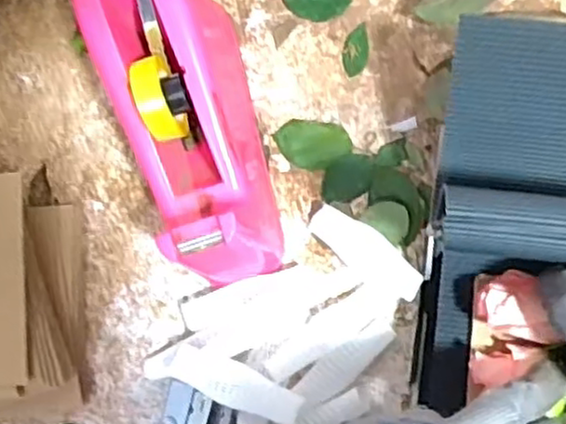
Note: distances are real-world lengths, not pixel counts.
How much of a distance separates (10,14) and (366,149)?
28.8 centimetres

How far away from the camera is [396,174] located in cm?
49.4

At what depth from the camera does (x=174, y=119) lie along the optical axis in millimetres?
449

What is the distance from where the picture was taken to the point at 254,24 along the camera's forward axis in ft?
1.72

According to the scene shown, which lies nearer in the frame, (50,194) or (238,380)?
(238,380)

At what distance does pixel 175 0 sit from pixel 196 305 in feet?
0.66

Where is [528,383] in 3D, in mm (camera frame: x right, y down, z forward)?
(123, 87, 356)

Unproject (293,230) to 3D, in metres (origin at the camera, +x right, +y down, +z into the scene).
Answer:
(0.008, 0.013, 0.505)

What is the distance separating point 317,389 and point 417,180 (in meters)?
0.15

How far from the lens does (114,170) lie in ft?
1.75

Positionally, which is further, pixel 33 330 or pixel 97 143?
pixel 97 143

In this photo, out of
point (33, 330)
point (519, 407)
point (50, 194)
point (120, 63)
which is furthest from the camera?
point (50, 194)

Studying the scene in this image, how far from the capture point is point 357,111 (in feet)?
1.65

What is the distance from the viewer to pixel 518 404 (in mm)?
343

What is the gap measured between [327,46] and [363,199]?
0.372 feet

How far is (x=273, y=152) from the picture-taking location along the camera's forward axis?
514 mm

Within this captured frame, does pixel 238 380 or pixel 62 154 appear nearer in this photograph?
pixel 238 380

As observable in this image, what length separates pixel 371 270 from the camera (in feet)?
1.63

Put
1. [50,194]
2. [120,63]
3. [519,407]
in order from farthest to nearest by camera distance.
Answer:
[50,194] → [120,63] → [519,407]

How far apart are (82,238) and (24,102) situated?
11.3 centimetres

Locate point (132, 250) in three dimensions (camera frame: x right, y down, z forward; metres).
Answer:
(-0.108, 0.028, 0.526)

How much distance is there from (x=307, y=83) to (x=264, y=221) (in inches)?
4.09

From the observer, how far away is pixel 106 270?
526 mm
